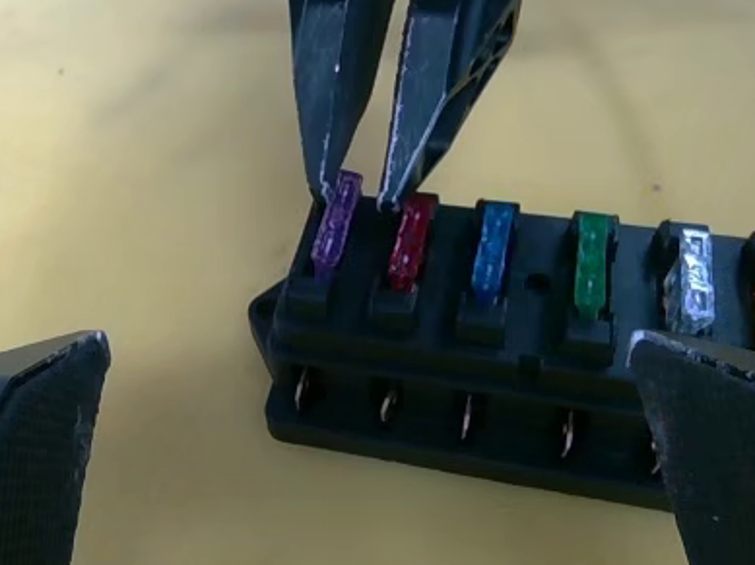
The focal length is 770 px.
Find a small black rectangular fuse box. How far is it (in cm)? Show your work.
Location: (513, 389)
Edge pixels: (452, 471), (474, 210)
Size in the image = √((474 - 452)² + (471 - 210)²) = 262 px
Actual size ≈ 5.0 cm
Distance = focal length × actual size / size in the image = 770 × 5.0 / 262 = 14.7 cm
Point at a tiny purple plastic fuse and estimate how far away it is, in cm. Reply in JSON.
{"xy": [336, 224], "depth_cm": 14.5}
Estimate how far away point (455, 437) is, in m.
0.14
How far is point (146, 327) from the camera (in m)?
0.18
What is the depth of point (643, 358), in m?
0.10
